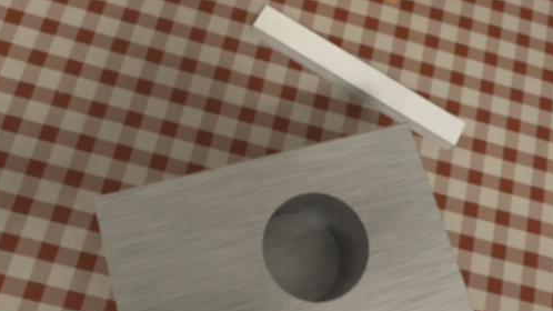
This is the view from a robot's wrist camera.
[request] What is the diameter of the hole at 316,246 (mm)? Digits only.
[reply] 30
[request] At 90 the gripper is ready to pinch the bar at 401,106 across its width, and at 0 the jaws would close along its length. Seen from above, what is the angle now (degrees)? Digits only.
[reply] 29
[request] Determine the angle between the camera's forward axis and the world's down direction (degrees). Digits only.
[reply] 18
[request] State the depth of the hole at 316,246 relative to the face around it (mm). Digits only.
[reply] 34
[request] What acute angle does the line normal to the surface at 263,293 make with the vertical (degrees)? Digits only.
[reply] 0
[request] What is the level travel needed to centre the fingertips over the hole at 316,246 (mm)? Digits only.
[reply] 38
